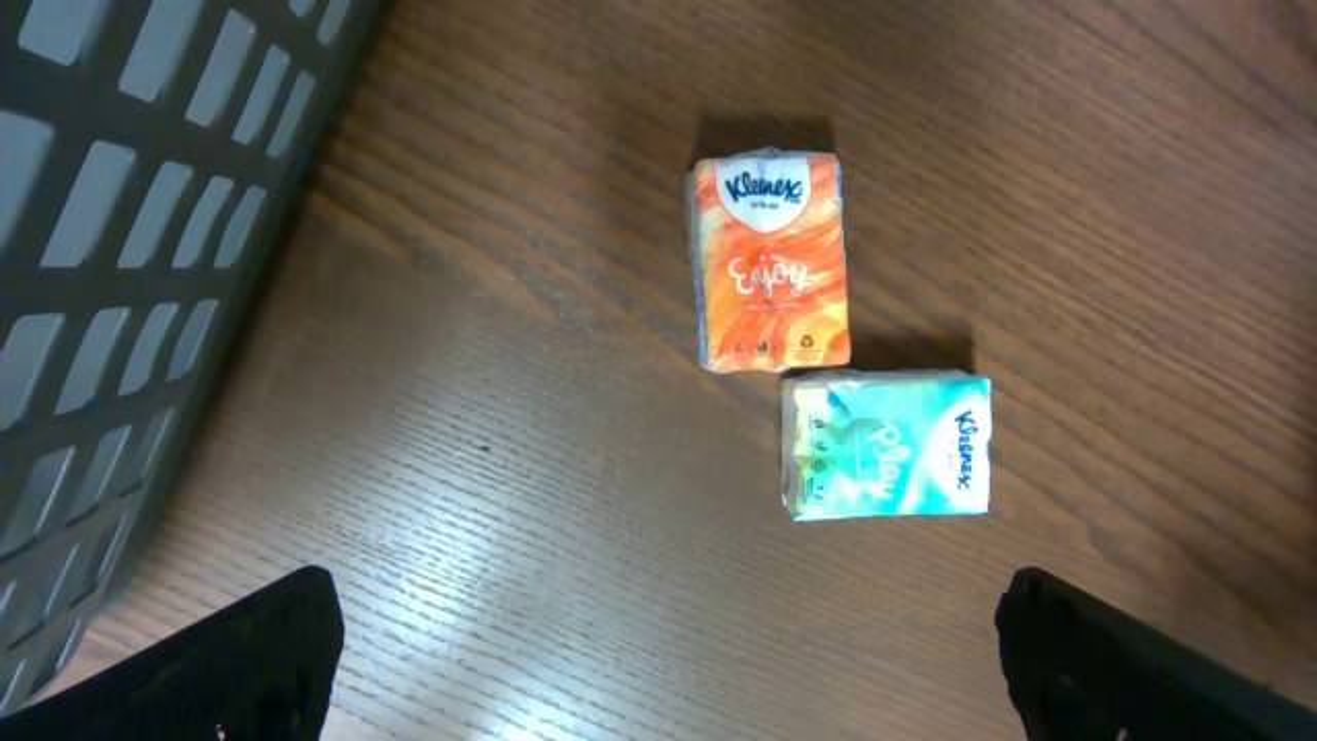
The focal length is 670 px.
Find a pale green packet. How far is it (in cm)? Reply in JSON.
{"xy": [885, 431], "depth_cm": 23.7}
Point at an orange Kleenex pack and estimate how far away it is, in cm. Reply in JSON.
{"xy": [766, 194], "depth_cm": 22.9}
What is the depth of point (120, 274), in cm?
15.3
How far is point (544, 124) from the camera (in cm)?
24.8
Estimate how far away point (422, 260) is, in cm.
24.9
